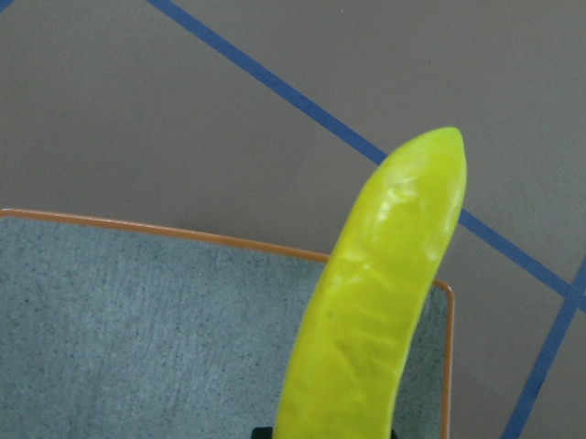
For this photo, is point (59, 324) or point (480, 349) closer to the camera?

Point (59, 324) is nearer.

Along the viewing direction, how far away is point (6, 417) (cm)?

About 17.7 centimeters.

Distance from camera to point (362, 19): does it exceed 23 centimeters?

yes

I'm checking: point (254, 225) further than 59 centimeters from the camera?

no

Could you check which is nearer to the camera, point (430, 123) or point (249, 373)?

Point (249, 373) is nearer.

